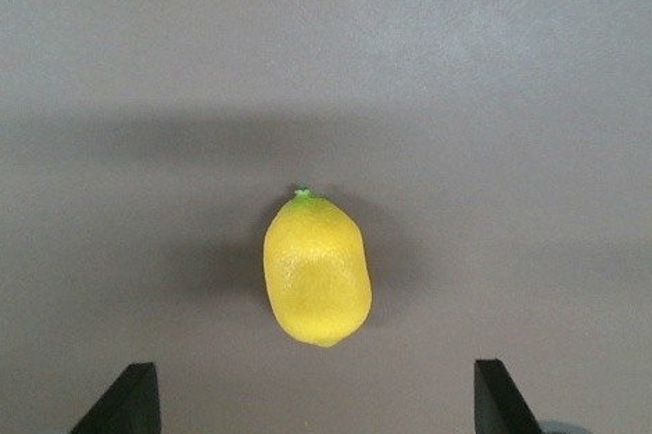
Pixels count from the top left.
camera to the lemon at (x=314, y=253) distance pls
(A) 64.2 cm
(B) 29.3 cm
B
what correction lines the end effector up with the lemon at (x=314, y=253)? horizontal and vertical
Give it in cm.
Left 0.9 cm and up 0.1 cm
